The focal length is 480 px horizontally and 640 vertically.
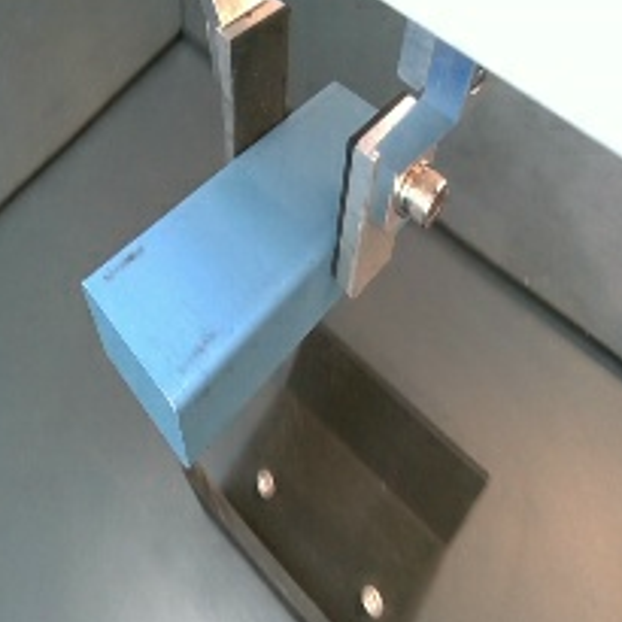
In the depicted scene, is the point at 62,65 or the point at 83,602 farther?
the point at 62,65

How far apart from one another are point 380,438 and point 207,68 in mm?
301

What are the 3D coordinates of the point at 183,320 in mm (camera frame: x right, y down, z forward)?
(-32, 2, 116)

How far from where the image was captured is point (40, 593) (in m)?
0.261

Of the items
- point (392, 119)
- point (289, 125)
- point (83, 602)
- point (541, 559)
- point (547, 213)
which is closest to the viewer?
point (392, 119)

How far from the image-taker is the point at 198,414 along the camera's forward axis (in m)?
0.113

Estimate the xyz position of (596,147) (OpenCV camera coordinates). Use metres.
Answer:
(0.183, -0.079, 0.318)

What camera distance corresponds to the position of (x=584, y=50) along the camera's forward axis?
65 mm

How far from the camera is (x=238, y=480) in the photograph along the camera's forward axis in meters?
0.284

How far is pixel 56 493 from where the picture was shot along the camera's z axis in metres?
0.282

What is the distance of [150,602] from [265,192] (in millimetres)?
209

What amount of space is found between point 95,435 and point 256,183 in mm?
217

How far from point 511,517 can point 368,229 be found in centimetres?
22.6

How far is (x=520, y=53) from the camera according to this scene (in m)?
0.071

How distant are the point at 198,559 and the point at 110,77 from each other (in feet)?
1.020

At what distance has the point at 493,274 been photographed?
1.166 feet

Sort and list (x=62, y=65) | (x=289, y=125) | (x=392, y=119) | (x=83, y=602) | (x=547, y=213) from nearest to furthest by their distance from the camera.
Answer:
(x=392, y=119)
(x=289, y=125)
(x=83, y=602)
(x=547, y=213)
(x=62, y=65)

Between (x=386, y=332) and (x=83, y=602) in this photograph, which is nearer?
(x=83, y=602)

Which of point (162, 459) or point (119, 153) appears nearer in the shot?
point (162, 459)

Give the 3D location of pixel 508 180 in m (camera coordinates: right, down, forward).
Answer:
(0.136, -0.068, 0.339)

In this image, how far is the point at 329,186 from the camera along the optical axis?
14.3cm

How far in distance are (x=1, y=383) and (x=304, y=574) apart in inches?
8.81

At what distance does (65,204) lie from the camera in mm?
366
